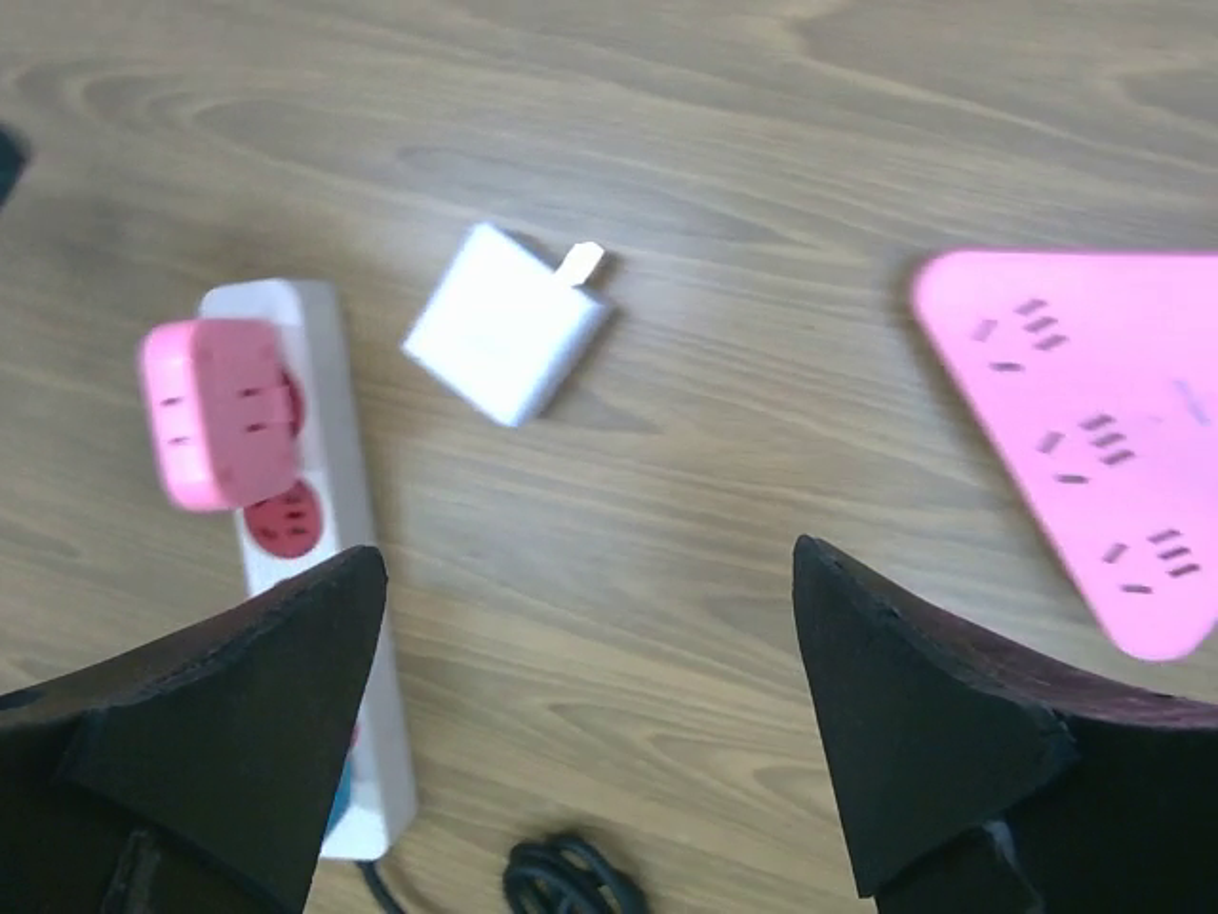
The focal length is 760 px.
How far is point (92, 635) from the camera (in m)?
0.366
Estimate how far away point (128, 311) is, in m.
0.331
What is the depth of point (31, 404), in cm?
35.0
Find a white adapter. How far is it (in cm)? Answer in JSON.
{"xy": [505, 328], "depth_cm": 26.8}
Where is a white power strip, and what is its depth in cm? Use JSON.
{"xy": [370, 819], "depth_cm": 31.8}
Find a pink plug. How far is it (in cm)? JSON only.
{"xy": [217, 389], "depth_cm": 24.6}
